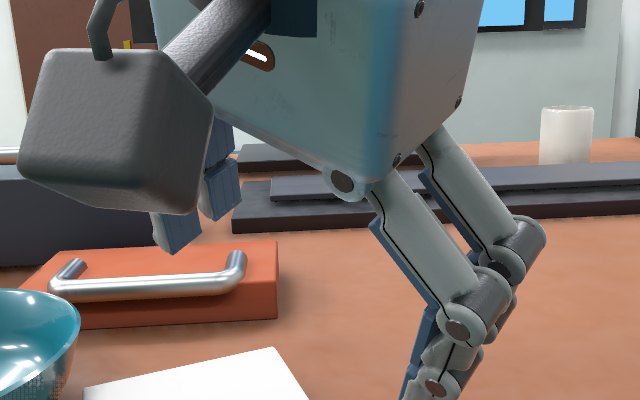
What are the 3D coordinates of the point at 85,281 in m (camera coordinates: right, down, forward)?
(-0.157, 0.055, 0.385)

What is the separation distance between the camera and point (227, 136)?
26.1cm

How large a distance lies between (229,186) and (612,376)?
237 mm

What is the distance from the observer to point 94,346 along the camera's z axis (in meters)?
0.375

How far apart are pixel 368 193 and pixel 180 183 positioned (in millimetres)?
74

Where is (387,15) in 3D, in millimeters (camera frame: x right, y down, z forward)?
(14, -38, 120)

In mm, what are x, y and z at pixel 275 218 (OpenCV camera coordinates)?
(-46, 19, 598)

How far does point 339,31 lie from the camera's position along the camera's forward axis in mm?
128

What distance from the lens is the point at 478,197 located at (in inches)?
7.02

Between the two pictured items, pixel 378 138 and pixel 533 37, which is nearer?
pixel 378 138

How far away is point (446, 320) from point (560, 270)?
0.352 metres

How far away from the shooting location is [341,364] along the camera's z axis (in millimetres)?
343

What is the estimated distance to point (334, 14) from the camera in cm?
12.6

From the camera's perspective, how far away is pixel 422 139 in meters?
0.161

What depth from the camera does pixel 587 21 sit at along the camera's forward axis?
235.6cm

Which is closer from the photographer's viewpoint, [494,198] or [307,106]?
[307,106]

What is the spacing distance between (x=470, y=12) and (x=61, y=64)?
10.0 centimetres

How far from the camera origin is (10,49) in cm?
560.2

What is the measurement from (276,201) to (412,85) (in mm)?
524

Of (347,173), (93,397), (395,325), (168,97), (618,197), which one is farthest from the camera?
(618,197)

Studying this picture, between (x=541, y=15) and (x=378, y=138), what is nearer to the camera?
(x=378, y=138)

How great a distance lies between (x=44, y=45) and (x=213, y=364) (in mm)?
6000

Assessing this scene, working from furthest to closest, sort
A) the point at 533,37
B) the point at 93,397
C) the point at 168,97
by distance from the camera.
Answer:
1. the point at 533,37
2. the point at 93,397
3. the point at 168,97
